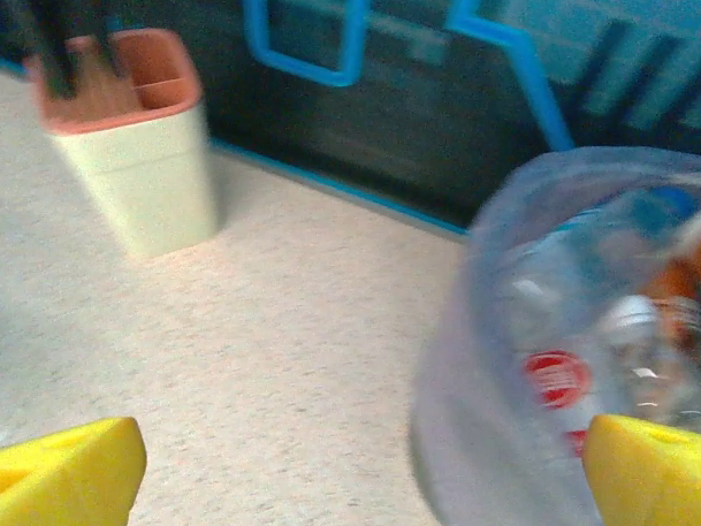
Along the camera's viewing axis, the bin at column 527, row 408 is 7 inches out.
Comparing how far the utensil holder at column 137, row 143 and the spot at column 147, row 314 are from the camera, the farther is the spot at column 147, row 314.
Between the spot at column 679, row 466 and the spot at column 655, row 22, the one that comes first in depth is the spot at column 679, row 466.
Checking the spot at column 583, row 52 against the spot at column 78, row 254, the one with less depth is the spot at column 583, row 52.
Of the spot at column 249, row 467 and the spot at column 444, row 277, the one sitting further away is the spot at column 444, row 277.
